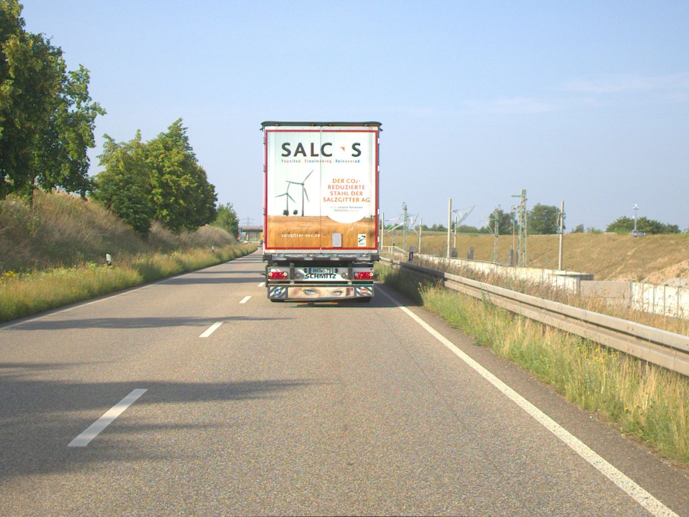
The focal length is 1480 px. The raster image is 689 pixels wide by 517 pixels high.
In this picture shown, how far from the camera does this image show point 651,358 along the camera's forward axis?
13.1 meters

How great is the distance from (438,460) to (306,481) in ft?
4.31

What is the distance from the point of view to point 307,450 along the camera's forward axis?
1075cm

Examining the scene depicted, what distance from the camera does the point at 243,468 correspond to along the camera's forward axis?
32.7ft

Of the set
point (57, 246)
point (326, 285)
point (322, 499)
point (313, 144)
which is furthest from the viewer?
point (57, 246)

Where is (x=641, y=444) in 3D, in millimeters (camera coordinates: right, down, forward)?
(2233, 1392, 11111)

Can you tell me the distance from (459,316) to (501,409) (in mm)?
13776

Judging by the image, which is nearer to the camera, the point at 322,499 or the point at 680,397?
the point at 322,499

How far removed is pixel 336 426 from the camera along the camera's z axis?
12174 mm

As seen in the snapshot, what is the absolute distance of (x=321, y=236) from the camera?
31.5m

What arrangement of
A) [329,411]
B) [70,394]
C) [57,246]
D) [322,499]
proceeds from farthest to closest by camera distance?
1. [57,246]
2. [70,394]
3. [329,411]
4. [322,499]

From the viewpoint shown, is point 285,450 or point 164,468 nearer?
point 164,468

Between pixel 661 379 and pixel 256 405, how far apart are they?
3687mm

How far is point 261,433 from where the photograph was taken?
11771 millimetres

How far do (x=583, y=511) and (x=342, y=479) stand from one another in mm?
1717

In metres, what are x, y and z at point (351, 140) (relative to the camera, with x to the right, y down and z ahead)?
(0.14, -2.49, 31.31)

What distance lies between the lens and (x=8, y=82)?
47.8 m

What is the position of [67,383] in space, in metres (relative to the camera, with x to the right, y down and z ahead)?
(-2.91, 1.31, 15.55)

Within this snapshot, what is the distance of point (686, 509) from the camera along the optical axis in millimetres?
8406

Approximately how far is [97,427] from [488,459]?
11.2 ft

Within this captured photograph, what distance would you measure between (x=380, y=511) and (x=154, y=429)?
3879mm

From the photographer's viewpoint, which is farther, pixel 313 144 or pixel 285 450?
pixel 313 144

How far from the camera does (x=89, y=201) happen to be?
7523cm
